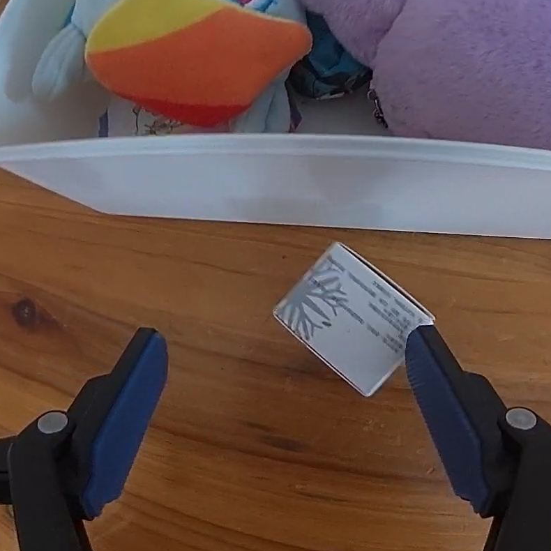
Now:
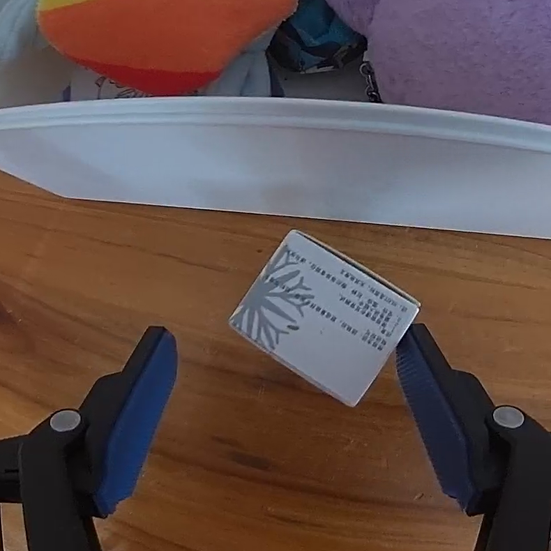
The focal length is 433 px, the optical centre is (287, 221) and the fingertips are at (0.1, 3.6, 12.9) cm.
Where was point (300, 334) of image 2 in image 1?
[330, 330]
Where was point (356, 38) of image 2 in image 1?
[362, 69]
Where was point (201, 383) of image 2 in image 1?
[235, 374]
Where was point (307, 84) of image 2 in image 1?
[321, 108]
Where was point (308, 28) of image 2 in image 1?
[321, 61]
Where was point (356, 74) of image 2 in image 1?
[364, 98]
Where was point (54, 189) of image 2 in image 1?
[95, 206]
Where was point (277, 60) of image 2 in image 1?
[295, 88]
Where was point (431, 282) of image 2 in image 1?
[434, 280]
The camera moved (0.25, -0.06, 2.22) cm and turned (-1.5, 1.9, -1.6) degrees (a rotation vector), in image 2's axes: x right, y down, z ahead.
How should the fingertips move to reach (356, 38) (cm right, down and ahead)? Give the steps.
Same point in image 1: (362, 69)
Lens distortion: too large to triangulate
Depth ≈ 13.8 cm
Right of the camera ≈ 2.4 cm
Down from the camera ≈ -6.3 cm
From the fingertips = (right, down, depth) - fingertips = (2.4, -6.3, 13.8) - (0.1, 3.6, 12.9) = (2.3, -9.9, 0.9) cm
Between the fingers? no
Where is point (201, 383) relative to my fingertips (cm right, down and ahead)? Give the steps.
Same point in image 1: (235, 374)
Lens distortion: large, but it mostly cancels out here
With the camera's turn undone = (235, 374) rotated by (1.5, -1.9, 1.6) degrees = (217, 360)
Disparity in y = 360 - 383 = -23 px
Pixels from centre = 360 - 221 = 139 px
Depth = (focal length * move down - pixels from centre * move ahead) / disparity = (433 * (-0.06) - 139 * 2.22) / (-23) = (-25.98 - 308.58) / (-23) = -334.56 / (-23) = 14.5 cm
Right of the camera ≈ -3.1 cm
Down from the camera ≈ 5.8 cm
From the fingertips = (right, down, depth) - fingertips = (-3.1, 5.8, 14.5) - (0.1, 3.6, 12.9) = (-3.2, 2.2, 1.6) cm
Between the fingers? no
